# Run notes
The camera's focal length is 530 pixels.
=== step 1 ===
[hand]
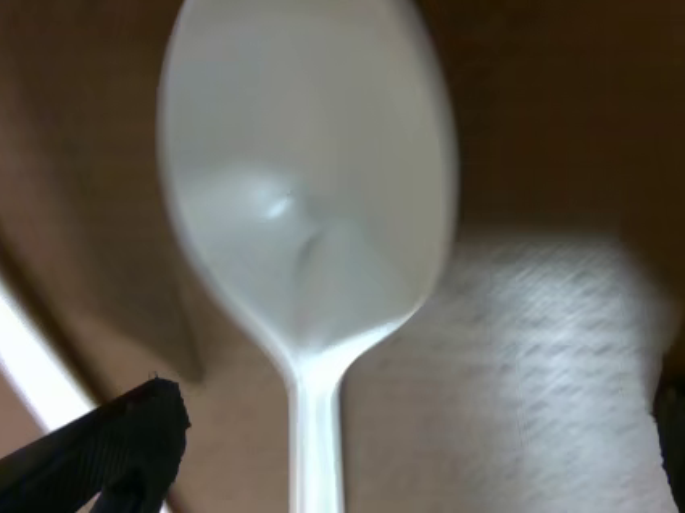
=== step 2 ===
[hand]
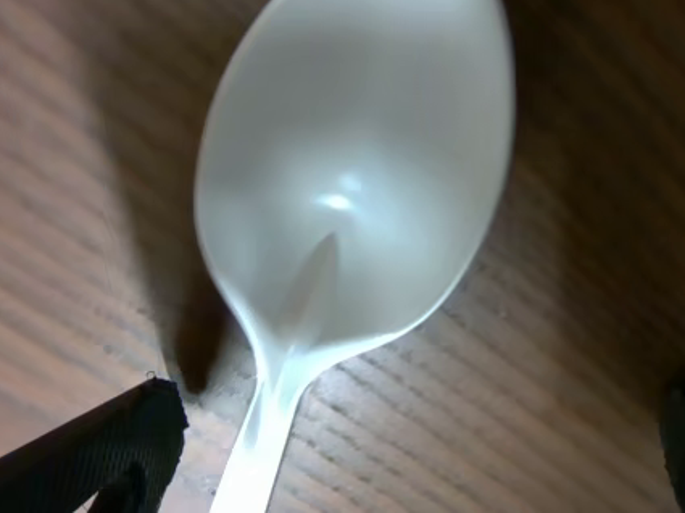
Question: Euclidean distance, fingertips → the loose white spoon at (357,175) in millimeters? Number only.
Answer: 47

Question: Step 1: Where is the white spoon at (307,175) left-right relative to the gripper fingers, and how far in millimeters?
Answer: 15 left

